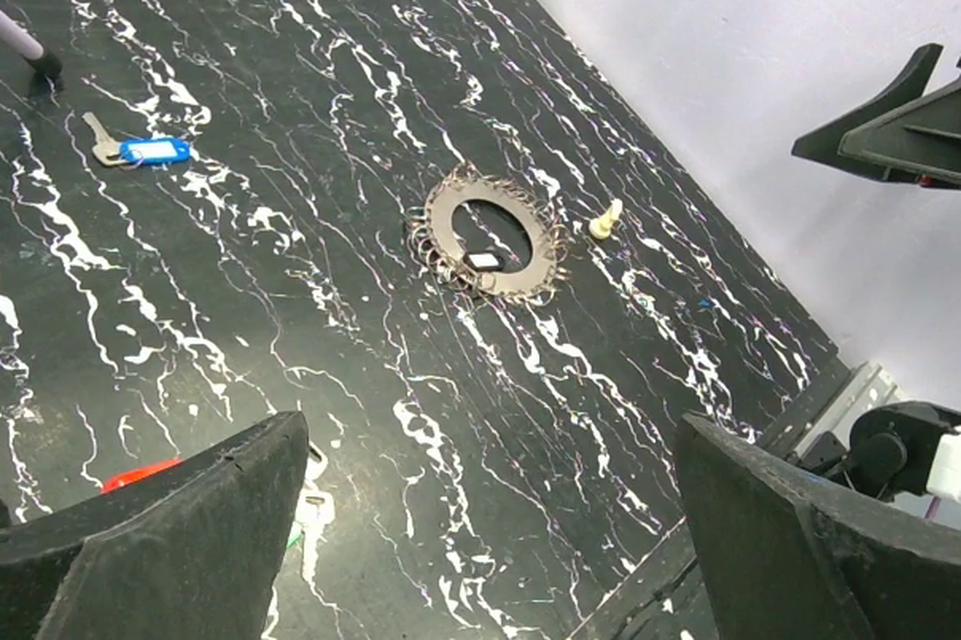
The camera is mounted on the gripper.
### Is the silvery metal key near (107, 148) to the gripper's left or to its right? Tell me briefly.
Easy: left.

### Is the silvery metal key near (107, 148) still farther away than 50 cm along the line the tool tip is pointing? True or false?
False.

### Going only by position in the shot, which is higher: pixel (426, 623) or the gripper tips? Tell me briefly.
In the shot, the gripper tips appear higher than pixel (426, 623).

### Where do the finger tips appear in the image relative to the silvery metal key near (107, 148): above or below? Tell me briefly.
The finger tips appear below the silvery metal key near (107, 148) in the image.

